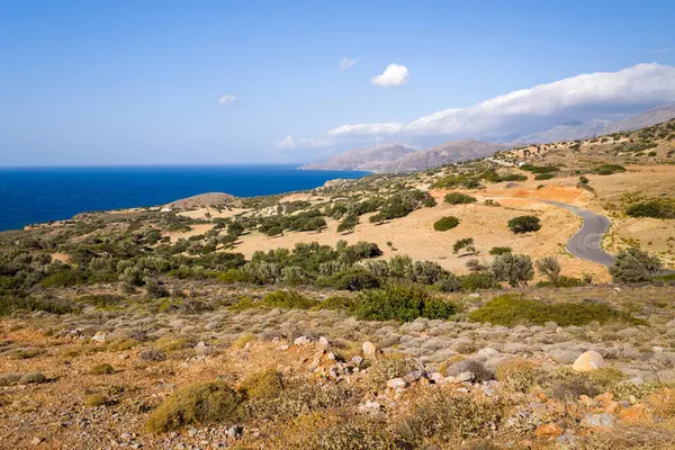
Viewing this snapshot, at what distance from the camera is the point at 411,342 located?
32.7ft

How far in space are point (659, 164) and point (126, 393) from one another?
66506 millimetres

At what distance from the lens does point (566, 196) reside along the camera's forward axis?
140 feet

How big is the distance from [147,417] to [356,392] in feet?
11.9

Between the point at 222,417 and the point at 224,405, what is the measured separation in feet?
0.69

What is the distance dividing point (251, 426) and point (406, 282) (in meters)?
17.9

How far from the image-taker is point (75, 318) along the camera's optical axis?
48.3 feet

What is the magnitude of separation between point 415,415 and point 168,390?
506 cm

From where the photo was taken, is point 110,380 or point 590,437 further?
point 110,380

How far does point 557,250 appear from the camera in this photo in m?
28.1

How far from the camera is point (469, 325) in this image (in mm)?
11898

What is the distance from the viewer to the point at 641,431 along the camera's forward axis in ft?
14.3

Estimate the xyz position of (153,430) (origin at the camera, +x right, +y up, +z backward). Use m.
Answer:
(-2.89, -3.23, -5.77)

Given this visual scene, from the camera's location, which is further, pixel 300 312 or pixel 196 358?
pixel 300 312

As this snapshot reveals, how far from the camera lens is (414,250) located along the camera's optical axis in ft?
111

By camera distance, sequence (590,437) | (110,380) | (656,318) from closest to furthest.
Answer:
(590,437), (110,380), (656,318)

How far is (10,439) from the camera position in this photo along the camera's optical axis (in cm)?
558

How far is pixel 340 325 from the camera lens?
1231 centimetres

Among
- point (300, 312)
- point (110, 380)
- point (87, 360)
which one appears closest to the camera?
point (110, 380)

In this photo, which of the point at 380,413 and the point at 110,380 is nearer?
the point at 380,413

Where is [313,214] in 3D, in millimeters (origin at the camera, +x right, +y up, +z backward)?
(-3569, 1577, -54094)

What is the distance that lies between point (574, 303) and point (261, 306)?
13.1 metres

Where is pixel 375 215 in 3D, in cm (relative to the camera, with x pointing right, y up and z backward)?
(493, 125, -4797)
